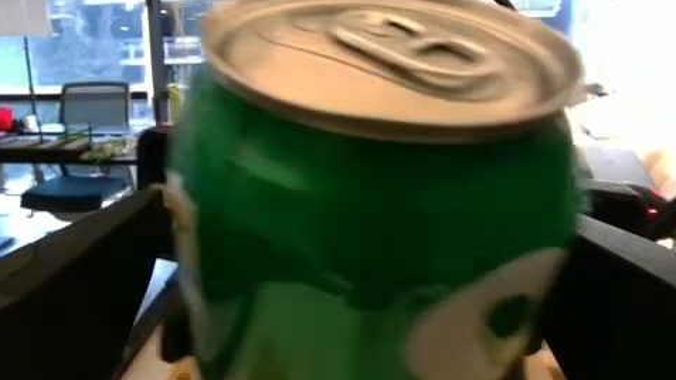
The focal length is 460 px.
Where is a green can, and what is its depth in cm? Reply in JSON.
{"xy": [374, 199], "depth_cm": 5.4}
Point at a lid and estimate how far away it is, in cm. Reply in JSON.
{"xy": [372, 58], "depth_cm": 6.7}
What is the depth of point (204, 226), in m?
0.064
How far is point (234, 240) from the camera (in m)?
0.062
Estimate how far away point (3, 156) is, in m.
2.104
